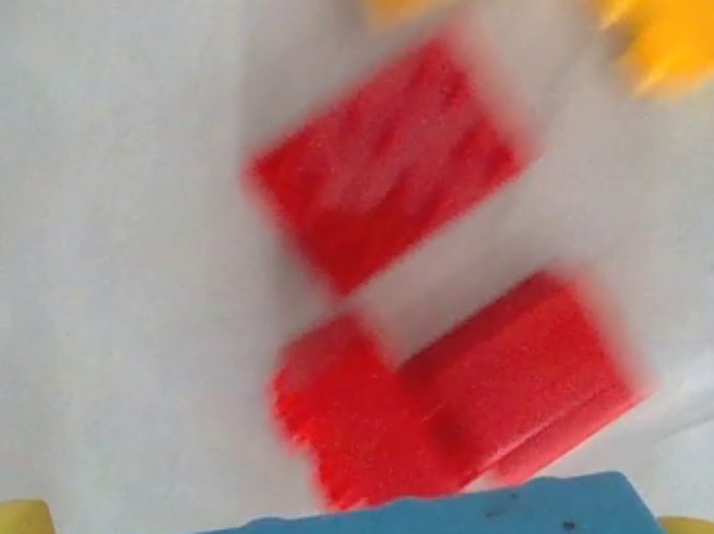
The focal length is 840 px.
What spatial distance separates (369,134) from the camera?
15.4 centimetres

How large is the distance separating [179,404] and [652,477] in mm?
111

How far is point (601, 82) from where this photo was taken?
180 millimetres

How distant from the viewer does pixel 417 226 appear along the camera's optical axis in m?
0.160

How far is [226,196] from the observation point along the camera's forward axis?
17.3cm

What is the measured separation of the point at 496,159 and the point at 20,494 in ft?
0.395

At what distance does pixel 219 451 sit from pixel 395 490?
0.045 meters

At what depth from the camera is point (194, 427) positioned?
0.593 ft

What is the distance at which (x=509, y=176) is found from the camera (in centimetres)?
16.1

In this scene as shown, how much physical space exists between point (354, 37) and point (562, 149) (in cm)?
5.1

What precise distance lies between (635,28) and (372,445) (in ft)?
0.327

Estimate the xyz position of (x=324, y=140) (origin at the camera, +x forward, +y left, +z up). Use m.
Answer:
(0.154, 0.006, 0.023)

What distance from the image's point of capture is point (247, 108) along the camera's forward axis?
170 mm

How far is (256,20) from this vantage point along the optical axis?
0.167 meters

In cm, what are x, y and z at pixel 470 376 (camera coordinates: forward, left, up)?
(17.1, -2.3, -2.2)

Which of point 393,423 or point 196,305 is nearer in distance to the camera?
point 393,423

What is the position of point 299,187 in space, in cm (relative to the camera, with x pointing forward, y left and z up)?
(15.5, 1.1, 1.5)

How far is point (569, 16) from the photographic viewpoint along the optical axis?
17.6 cm

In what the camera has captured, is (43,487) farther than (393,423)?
Yes

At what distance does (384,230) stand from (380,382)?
0.028 m
